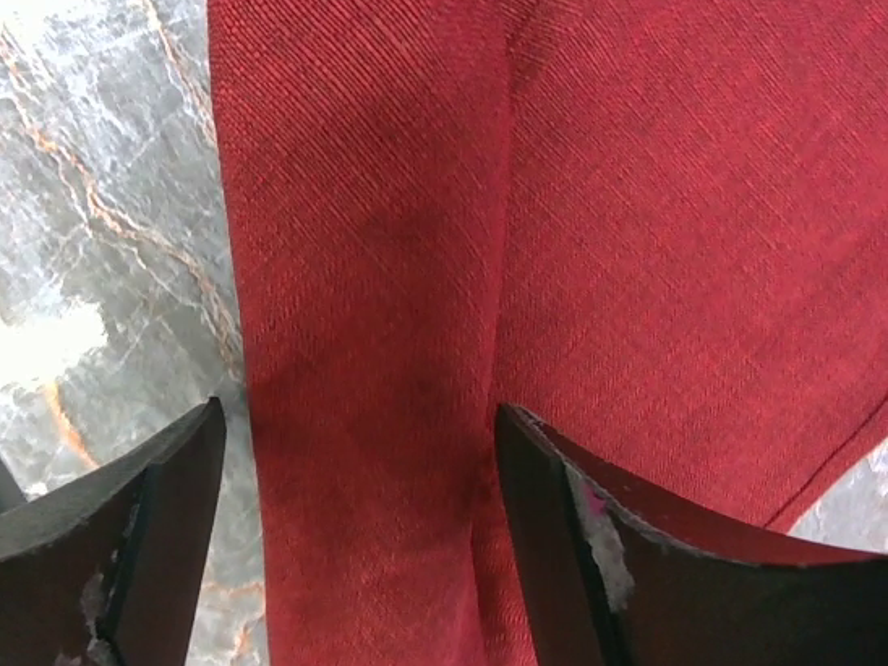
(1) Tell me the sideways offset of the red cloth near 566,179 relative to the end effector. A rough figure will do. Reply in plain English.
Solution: For the fingers to line up with the red cloth near 566,179, the hand should shift 5cm right.
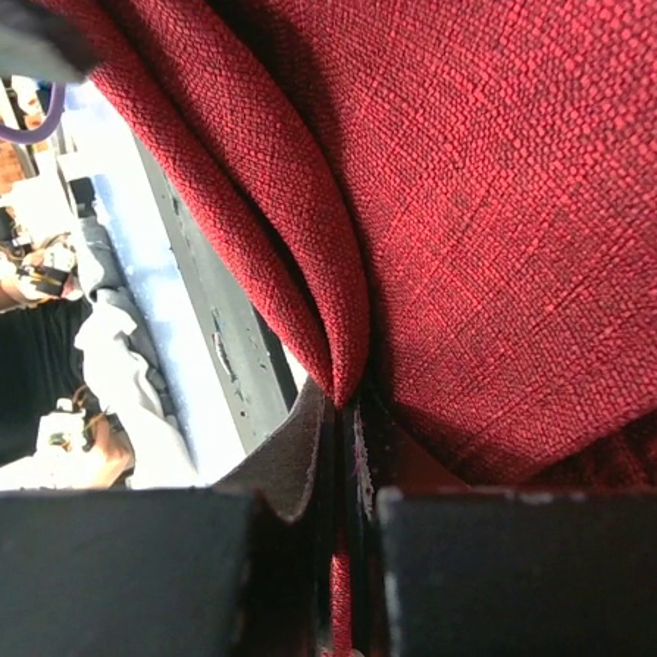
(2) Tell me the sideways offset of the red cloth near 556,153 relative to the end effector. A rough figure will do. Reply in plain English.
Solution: For the fingers to line up with the red cloth near 556,153, the hand should shift 3cm right.
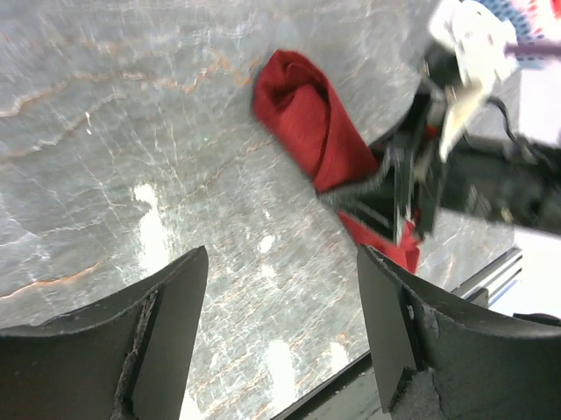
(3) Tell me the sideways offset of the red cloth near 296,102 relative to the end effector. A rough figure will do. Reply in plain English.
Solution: For the fingers to line up with the red cloth near 296,102, the hand should shift 1cm right.
